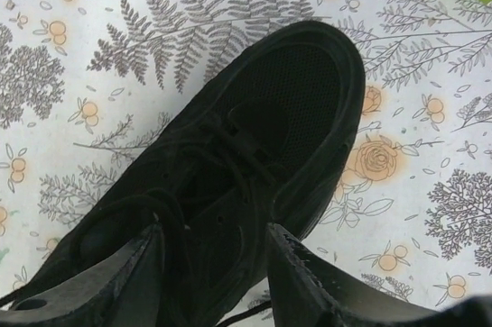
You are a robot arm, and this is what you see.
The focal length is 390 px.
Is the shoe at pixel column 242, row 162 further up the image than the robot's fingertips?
yes
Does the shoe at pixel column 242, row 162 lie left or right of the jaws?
right
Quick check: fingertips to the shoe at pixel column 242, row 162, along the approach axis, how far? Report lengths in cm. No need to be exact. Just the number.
4
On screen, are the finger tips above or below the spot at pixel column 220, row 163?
below
